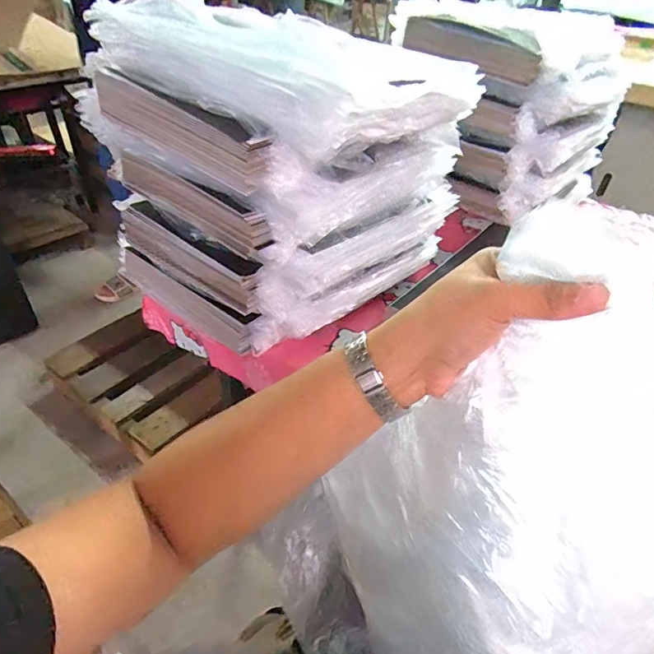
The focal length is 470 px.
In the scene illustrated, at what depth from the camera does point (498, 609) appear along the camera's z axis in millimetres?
283

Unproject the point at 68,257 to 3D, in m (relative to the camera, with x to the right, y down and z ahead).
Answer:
(-1.091, -0.291, 1.972)

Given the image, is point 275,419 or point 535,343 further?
point 275,419

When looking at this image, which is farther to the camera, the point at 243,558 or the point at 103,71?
the point at 243,558

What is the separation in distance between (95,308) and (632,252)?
1823mm

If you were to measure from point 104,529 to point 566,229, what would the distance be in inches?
12.69

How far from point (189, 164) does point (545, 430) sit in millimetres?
454

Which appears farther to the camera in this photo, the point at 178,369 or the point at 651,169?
the point at 651,169

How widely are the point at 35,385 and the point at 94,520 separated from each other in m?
1.37

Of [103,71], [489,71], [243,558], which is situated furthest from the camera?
[243,558]

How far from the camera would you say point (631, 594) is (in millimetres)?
257

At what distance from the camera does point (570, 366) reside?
25.7 centimetres

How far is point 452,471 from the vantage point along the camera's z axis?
0.956ft

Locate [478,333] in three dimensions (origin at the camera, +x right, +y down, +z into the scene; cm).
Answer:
(8.6, 0.4, 26.3)

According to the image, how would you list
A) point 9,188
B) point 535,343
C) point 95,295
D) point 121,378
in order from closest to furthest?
point 535,343 < point 121,378 < point 95,295 < point 9,188

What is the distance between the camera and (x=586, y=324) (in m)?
0.25

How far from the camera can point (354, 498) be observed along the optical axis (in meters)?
0.44

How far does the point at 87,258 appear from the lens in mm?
2020

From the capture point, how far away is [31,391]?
4.691 ft

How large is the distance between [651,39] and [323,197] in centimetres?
226.3

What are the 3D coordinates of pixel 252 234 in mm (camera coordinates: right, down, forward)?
(-81, -100, 507)

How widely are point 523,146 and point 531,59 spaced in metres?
0.13

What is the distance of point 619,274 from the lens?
24.0cm
